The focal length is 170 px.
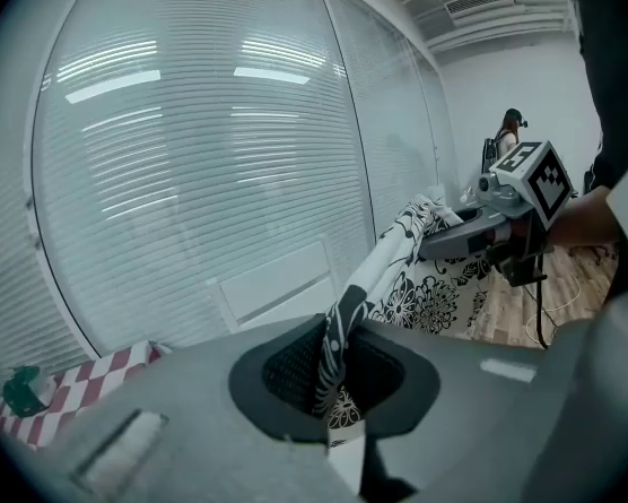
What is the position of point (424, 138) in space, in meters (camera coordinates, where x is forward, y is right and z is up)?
(0.997, 0.853, 0.866)

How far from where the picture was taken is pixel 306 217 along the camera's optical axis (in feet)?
1.854

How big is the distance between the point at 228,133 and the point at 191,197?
7.63 inches

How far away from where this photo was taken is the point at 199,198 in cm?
36.8

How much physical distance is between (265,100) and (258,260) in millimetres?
490

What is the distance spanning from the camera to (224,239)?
426mm

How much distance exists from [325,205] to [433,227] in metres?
0.468

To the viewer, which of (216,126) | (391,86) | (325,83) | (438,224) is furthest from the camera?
(391,86)

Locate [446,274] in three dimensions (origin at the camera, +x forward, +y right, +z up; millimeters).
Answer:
(182, 167, -32)

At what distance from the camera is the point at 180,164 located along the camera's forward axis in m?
0.321

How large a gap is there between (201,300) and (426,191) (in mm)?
1465

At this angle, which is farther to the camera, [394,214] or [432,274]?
[394,214]

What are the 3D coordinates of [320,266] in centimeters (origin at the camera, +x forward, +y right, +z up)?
(53.3, 1.9, -4.6)

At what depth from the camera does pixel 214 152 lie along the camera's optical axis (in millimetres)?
360

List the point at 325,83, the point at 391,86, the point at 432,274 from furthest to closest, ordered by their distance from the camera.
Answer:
the point at 391,86 → the point at 325,83 → the point at 432,274

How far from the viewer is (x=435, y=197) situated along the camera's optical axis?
121.0cm

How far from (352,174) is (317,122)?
24.9 centimetres

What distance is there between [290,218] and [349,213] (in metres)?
0.268

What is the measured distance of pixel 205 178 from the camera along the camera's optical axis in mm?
365

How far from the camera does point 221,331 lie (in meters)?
0.454

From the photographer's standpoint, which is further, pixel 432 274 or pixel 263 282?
pixel 263 282

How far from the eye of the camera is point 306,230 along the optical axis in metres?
0.574

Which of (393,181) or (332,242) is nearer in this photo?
(332,242)
